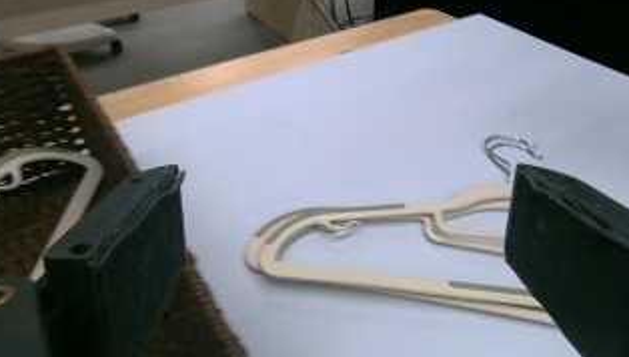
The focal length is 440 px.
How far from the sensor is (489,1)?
1239 millimetres

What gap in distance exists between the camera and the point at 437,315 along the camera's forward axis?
301 millimetres

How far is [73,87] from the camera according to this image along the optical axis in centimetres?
30.6

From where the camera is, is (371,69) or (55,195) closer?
(55,195)

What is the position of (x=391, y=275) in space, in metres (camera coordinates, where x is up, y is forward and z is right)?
(-0.069, 0.314, 0.055)

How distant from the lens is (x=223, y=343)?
0.151 metres

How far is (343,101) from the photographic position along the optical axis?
19.58 inches

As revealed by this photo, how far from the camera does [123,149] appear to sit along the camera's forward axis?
0.735ft

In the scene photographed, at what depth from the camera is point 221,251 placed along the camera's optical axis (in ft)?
1.088

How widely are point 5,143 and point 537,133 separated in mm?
500

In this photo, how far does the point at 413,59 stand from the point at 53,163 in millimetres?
444

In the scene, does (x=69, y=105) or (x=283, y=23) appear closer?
(x=69, y=105)

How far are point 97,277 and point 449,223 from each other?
0.336 m

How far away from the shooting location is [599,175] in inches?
16.44

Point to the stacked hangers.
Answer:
(377, 279)

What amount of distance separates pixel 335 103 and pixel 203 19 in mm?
1865

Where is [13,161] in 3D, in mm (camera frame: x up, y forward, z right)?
(13, 324, -232)

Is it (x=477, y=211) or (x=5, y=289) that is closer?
(x=5, y=289)
